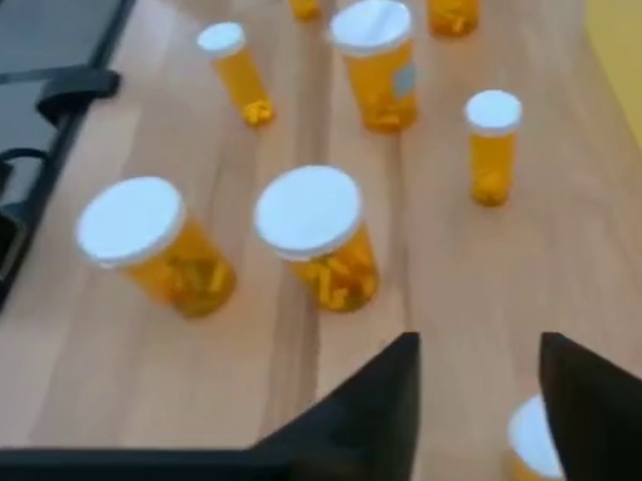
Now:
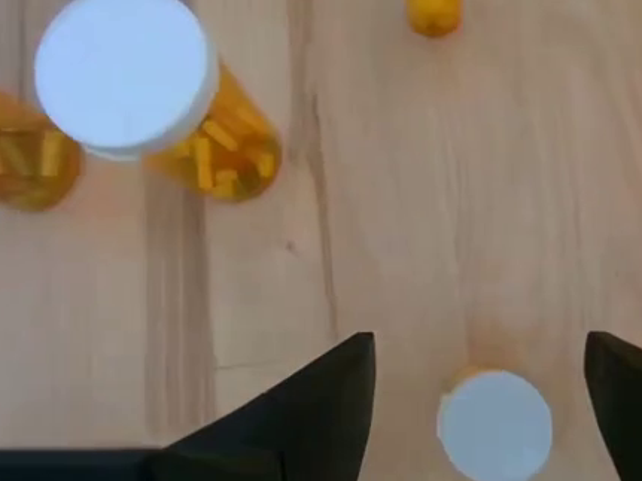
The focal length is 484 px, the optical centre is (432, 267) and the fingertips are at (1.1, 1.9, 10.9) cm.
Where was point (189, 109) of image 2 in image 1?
[342, 233]
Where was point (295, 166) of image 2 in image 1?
[389, 289]
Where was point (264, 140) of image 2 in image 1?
[370, 270]
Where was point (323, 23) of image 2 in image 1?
[413, 199]
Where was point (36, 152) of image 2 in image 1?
[209, 275]
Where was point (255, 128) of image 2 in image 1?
[364, 263]
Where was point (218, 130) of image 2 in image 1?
[337, 263]
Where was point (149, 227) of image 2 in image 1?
[277, 330]
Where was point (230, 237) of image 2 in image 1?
[337, 336]
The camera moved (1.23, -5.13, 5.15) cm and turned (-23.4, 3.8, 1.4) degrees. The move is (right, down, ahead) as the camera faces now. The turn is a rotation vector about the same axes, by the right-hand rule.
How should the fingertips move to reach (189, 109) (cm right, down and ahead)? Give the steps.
Same point in image 1: (342, 233)
Lens distortion: small
Corrected for the turn = (342, 233) rotated by (23.4, -3.8, -1.4) degrees = (291, 17)
Shift in x = 291 − 189 = 102 px
Pixels from centre = 291 − 432 = -141 px
Depth = (focal length × move right − pixels from centre × move ahead) / shift = (484 × 1.23 − (-141) × 5.15) / 102 = (595.32 − (-726.15)) / 102 = 1321.47 / 102 = 13.0 cm
Right of the camera ≈ -6.7 cm
Down from the camera ≈ -4.3 cm
From the fingertips = (right, down, depth) − fingertips = (-6.7, -4.3, 13.0) − (1.1, 1.9, 10.9) = (-7.8, -6.2, 2.1) cm
Would closing now pinch that exact spot? no
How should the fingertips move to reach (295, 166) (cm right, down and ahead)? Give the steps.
Same point in image 1: (389, 289)
Lens distortion: small
Corrected for the turn = (389, 289) rotated by (23.4, -3.8, -1.4) degrees = (350, 84)
Shift in y = 84 − 166 = -82 px
Pixels from centre = 84 − 267 = -183 px
Depth = (focal length × move down − pixels from centre × move ahead) / shift = (484 × (-5.13) − (-183) × 5.15) / (-82) = (-2482.92 − (-942.45)) / (-82) = -1540.47 / (-82) = 18.8 cm
Right of the camera = (x − centre x) × depth / focal length = (295 − 432) × 18.8 / 484 = -5.3 cm
Down from the camera = (y − centre y) × depth / focal length = (166 − 267) × 18.8 / 484 = -3.9 cm
From the fingertips = (right, down, depth) − fingertips = (-5.3, -3.9, 18.8) − (1.1, 1.9, 10.9) = (-6.4, -5.8, 7.9) cm
Would closing now pinch that exact spot? no
